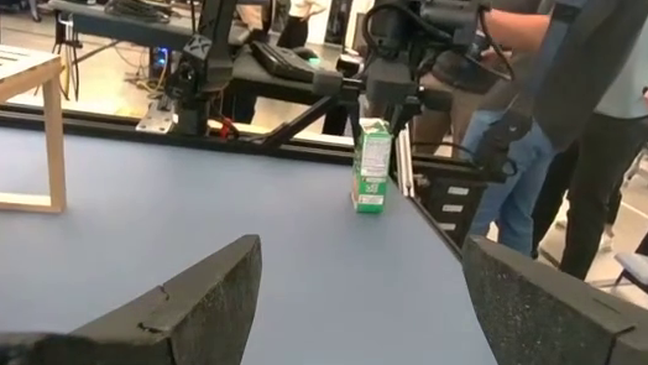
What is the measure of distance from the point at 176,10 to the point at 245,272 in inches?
49.07

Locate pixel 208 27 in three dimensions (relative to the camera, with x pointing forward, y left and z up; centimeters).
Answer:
(61.4, 17.8, 23.7)

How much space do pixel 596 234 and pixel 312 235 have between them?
1.706 m

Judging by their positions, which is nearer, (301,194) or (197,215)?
(197,215)

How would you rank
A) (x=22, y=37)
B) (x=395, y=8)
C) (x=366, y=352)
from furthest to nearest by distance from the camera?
(x=22, y=37)
(x=395, y=8)
(x=366, y=352)

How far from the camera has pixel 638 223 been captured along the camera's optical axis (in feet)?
9.639

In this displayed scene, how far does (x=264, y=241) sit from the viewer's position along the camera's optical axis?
0.465 metres

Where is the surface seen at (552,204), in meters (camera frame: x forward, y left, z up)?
(1.864, -1.074, -0.105)

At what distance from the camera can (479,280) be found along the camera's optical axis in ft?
0.318

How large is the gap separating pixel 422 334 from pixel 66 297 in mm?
313

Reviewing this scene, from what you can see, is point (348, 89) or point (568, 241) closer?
point (348, 89)

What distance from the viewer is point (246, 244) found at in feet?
0.322

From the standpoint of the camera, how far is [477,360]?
358 millimetres

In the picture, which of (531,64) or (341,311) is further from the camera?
(531,64)

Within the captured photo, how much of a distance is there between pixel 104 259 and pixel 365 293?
25.8cm

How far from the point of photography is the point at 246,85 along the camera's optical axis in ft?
3.454

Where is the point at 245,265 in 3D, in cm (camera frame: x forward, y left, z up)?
(9.0, 1.8, -1.9)

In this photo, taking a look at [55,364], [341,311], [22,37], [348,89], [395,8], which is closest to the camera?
[55,364]

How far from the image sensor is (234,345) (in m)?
0.085

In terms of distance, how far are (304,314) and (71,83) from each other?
114.8 cm

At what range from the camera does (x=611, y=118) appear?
153.5cm

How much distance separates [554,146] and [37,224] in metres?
0.905

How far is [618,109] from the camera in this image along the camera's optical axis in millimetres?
1502
